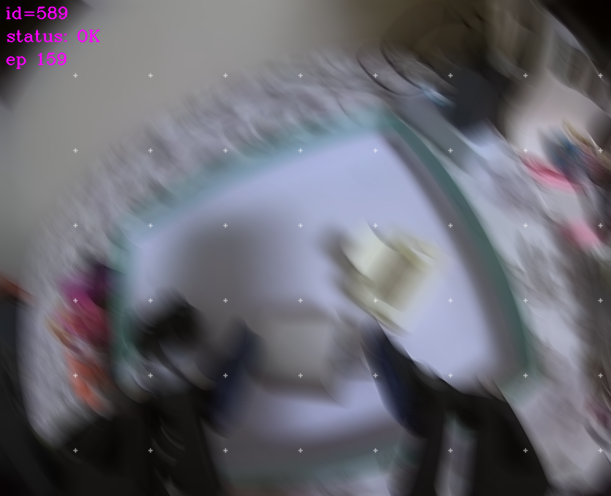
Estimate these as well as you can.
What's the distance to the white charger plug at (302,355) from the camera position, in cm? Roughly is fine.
10

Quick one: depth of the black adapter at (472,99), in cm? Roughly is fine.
11

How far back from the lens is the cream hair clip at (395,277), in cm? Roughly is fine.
14

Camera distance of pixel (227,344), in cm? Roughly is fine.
16

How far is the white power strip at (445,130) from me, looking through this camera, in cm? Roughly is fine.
16

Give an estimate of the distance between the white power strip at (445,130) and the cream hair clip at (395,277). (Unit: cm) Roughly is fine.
15

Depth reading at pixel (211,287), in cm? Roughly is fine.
17

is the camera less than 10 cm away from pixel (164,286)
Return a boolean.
false

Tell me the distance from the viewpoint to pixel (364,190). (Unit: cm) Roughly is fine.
17

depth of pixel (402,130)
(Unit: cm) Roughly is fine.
16

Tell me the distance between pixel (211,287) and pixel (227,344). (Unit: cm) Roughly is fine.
5

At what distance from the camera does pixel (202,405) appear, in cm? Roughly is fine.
6

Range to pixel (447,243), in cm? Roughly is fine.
15

